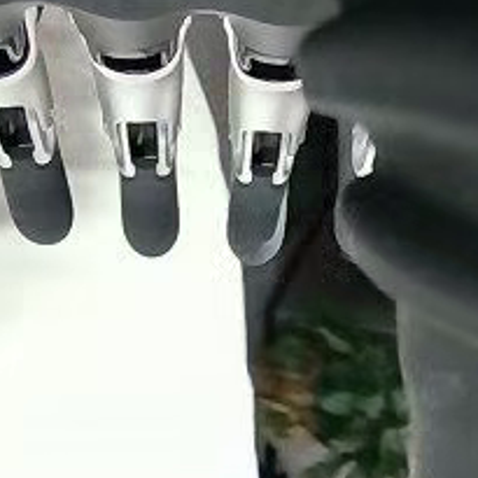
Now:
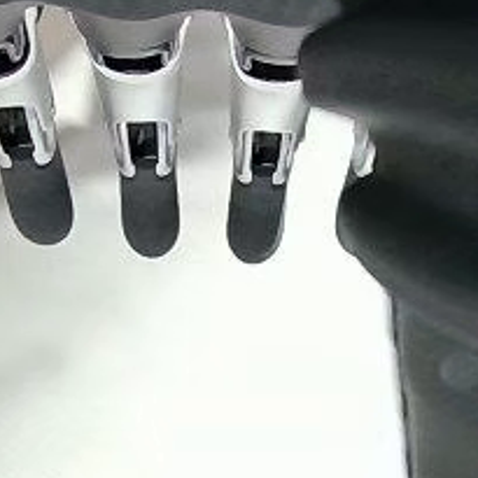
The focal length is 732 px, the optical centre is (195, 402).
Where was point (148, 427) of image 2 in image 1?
out of view
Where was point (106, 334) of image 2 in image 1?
out of view
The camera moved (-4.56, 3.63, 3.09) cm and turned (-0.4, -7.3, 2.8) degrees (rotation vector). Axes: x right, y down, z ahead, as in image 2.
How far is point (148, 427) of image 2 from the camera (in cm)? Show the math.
Match in image 1: out of view, so can't triangulate
Depth ≈ 39.6 cm
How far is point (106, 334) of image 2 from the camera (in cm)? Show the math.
Match in image 1: out of view, so can't triangulate
Depth ≈ 40.2 cm
